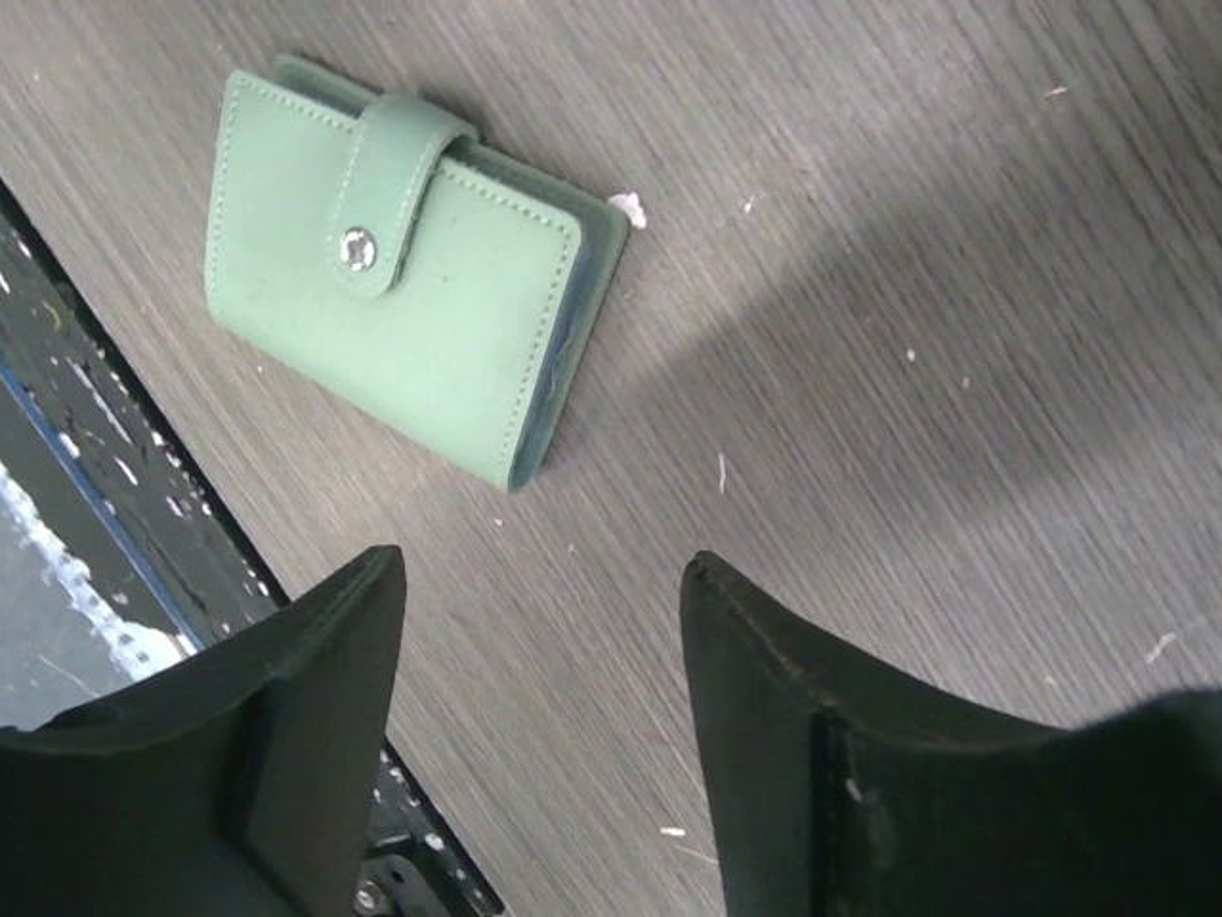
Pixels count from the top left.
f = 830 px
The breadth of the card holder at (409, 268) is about 0.107 m.
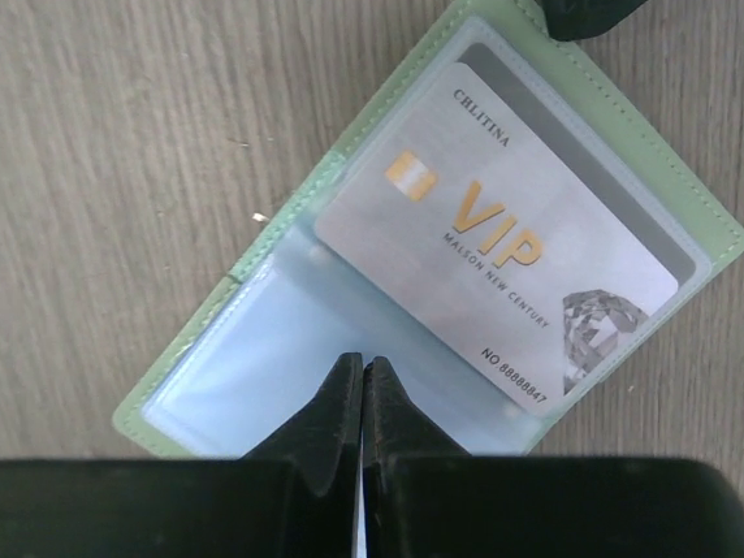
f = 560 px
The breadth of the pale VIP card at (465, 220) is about 0.054 m.
